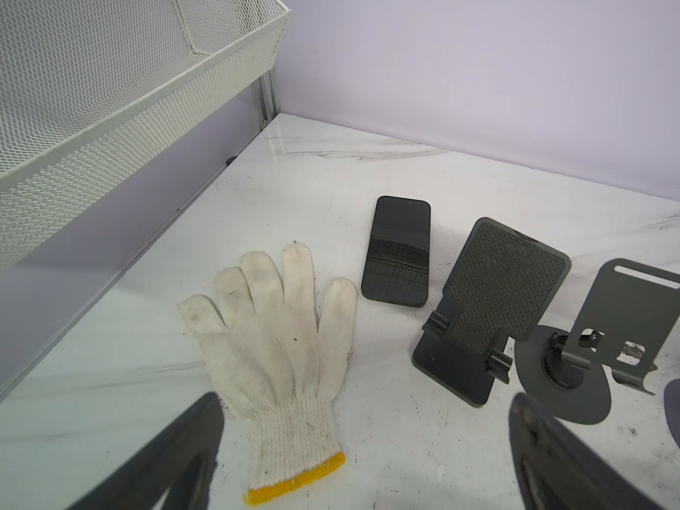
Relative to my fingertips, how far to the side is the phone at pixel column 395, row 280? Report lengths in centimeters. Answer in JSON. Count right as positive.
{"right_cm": 3}
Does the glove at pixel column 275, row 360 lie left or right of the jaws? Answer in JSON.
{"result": "left"}
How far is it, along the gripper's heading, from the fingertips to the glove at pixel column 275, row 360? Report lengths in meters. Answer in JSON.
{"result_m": 0.13}
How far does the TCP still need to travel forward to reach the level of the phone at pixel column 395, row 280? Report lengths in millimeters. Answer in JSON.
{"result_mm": 213}
